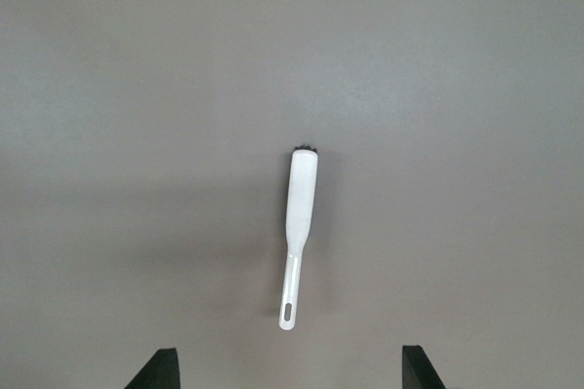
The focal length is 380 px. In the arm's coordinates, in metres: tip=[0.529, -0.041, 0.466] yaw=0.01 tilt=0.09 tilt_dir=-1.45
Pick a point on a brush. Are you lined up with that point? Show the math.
Brush: at (296, 235)
Going straight down, the gripper lands at: (303, 197)
Error right in the picture ≈ -0.013 m
Error up in the picture ≈ -0.062 m
Picture right, in the arm's axes = (cos(yaw), sin(yaw)) = (cos(0.01), sin(0.01)) = (1.000, 0.010)
Picture up, in the arm's axes = (-sin(yaw), cos(yaw)) = (-0.010, 1.000)
Move = error right * picture right + error up * picture up = -0.013 * (1.000, 0.010) + (-0.062) * (-0.010, 1.000) = (-0.012, -0.062) m
New position = tip + move = (0.529, -0.041) + (-0.012, -0.062) = (0.517, -0.103) m
Length of the move = sqrt((-0.012)^2 + (-0.062)^2) = 0.063 m
Lined up (within 0.02 m)? 0.063 >= 0.02, so no
